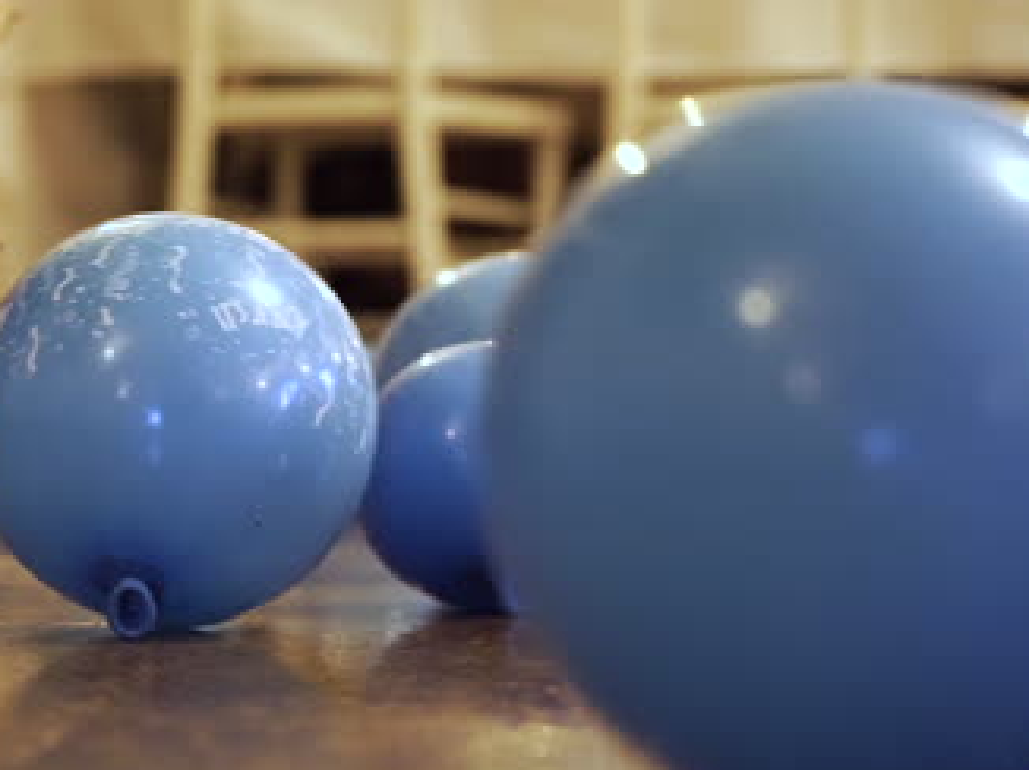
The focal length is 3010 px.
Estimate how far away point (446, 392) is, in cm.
163.1
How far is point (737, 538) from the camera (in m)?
1.153
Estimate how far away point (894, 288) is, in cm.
115.2
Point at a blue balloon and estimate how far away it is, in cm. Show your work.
Position in the image: (172, 421)
Endpoints: (137, 635), (203, 219)
Apparent span = sqrt((203 - 137)^2 + (635 - 219)^2) = 421 px
True span ≈ 21.2 cm
Depth = focal length * true span / apparent span = 3010 * 21.2 / 421 = 151.6 cm
